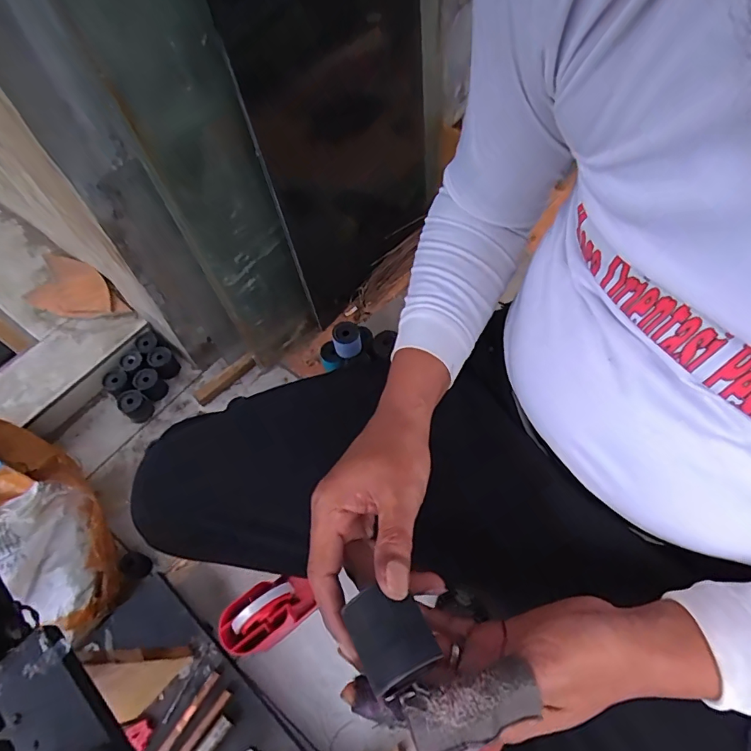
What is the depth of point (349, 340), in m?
0.73
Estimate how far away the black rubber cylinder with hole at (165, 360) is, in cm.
86.1
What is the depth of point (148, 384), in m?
0.81
